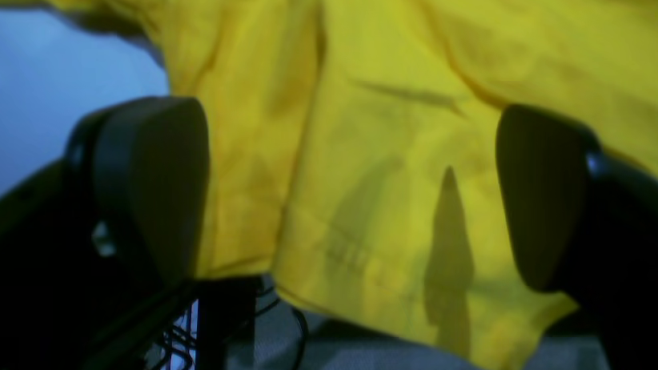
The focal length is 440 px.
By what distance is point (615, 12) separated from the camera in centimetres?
14.3

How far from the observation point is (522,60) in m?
0.14

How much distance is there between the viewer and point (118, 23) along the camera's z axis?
0.439 feet

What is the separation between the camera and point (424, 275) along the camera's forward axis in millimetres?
139

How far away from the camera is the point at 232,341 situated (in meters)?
0.82

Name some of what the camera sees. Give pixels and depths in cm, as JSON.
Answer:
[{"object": "T-shirt", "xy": [395, 75], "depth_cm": 12.6}]

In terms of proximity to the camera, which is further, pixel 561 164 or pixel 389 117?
pixel 389 117

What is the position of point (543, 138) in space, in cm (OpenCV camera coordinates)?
(3.9, -0.8, 7.8)

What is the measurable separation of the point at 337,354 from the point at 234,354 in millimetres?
189

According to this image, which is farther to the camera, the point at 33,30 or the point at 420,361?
the point at 420,361

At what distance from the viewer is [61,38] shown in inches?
5.22

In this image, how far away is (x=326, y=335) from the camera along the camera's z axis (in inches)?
33.17

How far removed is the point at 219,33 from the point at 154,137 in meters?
0.07

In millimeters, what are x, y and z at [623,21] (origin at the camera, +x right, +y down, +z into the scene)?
(101, -56, 143)

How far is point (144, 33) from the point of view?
13.5 cm

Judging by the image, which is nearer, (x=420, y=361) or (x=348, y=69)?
(x=348, y=69)

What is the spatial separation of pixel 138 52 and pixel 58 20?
2.5 cm

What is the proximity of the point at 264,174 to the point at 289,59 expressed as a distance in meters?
0.04
